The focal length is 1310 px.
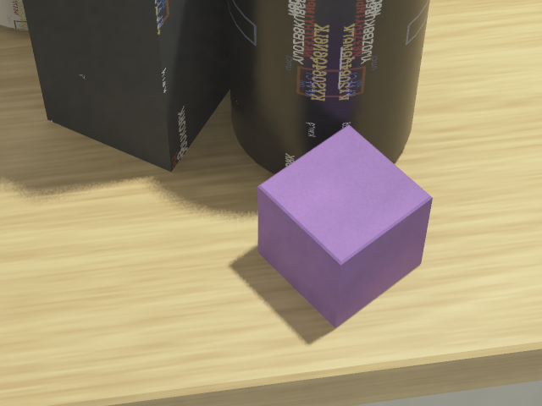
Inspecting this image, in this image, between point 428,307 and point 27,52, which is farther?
point 27,52

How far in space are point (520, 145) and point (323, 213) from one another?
11.8 cm

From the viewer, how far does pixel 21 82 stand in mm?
564

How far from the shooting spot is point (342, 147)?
0.486m

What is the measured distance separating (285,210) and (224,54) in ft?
0.320

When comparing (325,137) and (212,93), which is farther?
(212,93)

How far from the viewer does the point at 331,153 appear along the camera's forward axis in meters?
0.484

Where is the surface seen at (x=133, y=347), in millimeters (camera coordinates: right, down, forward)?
(-51, 54, 488)

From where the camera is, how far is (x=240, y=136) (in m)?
0.532

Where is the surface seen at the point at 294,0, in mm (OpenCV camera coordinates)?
(8, -69, 444)

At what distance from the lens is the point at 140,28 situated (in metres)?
0.471

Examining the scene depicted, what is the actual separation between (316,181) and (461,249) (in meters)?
0.074

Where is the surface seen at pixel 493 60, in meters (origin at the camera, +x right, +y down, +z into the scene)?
(0.097, -0.063, 0.572)

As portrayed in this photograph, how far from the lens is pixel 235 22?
48.0cm

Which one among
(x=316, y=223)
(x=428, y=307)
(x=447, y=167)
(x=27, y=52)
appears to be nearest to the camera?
(x=316, y=223)

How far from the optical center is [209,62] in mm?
526

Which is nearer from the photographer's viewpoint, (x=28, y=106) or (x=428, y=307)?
(x=428, y=307)

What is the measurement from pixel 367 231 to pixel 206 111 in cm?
11.2

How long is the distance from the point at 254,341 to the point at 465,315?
0.265 ft

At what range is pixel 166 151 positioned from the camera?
0.525 meters

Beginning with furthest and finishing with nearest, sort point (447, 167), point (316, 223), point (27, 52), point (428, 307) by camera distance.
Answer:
point (27, 52) > point (447, 167) > point (428, 307) > point (316, 223)

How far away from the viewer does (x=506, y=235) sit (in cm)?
51.8
